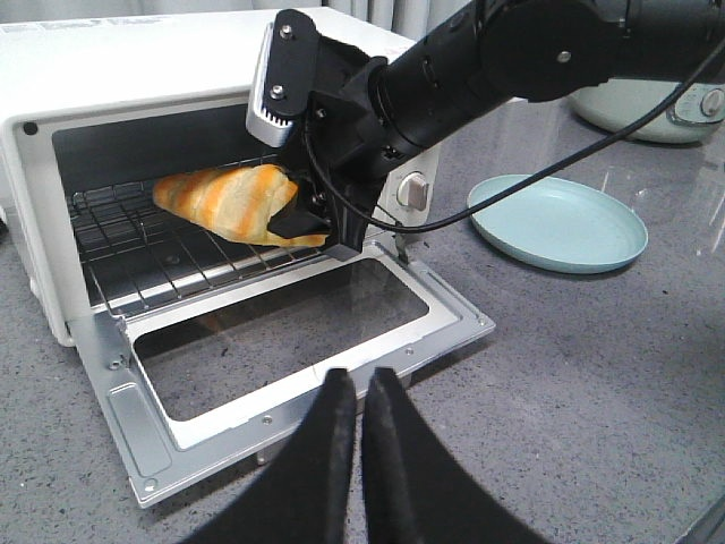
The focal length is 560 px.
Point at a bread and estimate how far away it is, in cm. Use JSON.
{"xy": [232, 203], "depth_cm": 43.8}
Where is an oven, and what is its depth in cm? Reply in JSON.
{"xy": [207, 339], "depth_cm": 45.5}
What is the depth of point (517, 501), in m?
0.365
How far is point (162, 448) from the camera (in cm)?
33.4
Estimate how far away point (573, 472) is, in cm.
38.6
